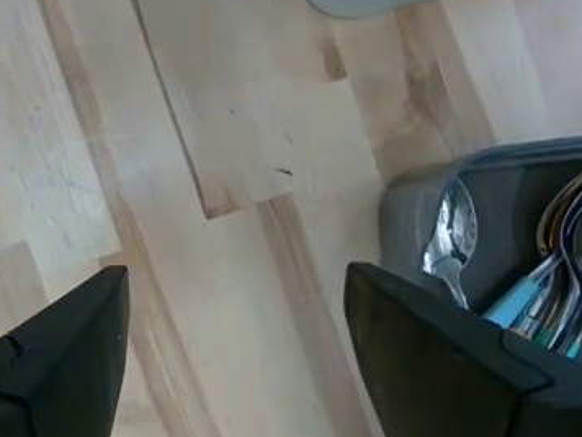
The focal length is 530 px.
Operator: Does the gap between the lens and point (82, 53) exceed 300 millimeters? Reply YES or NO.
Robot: NO
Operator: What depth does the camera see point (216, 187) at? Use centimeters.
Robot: Around 26.0 centimeters
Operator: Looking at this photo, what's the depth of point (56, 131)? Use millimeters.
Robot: Around 244 millimeters
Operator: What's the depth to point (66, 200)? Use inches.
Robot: Around 9.7 inches
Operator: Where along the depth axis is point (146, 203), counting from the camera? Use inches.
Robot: Around 10.0 inches
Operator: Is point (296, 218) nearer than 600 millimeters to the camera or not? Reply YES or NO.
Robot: YES
